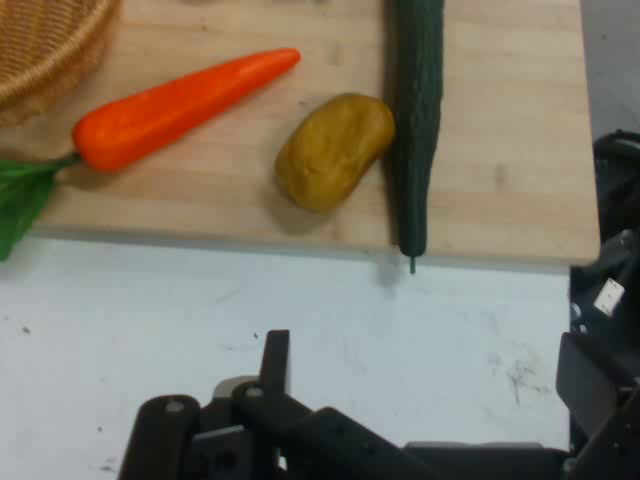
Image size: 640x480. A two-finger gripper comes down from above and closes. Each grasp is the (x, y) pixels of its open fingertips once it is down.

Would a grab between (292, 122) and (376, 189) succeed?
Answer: Yes

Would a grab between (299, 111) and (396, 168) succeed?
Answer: Yes

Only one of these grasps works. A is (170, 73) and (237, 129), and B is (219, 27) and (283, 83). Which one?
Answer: A

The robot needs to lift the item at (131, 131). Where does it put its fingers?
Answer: [[156, 75], [218, 147]]

